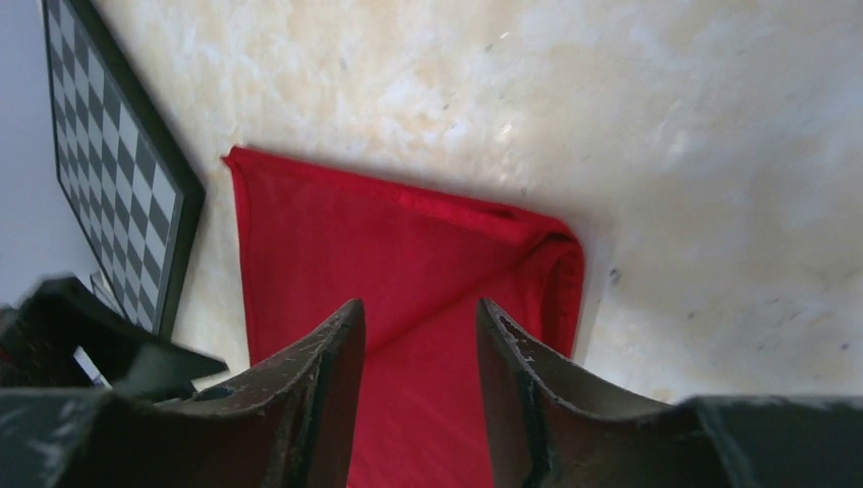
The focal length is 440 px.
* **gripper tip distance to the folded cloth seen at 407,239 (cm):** 6.5
